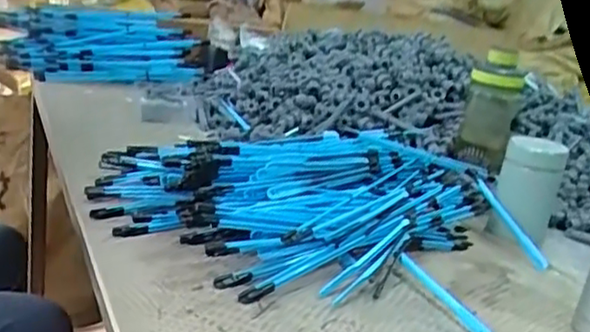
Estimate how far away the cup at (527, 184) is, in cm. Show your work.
Endpoints: (540, 138), (512, 238)
Real span ≈ 11.8 cm
Apparent span = sqrt((540 - 512)^2 + (238 - 138)^2) = 104 px
Focal length ≈ 680 px
Depth = focal length * real span / apparent span = 680 * 11.8 / 104 = 77.2 cm
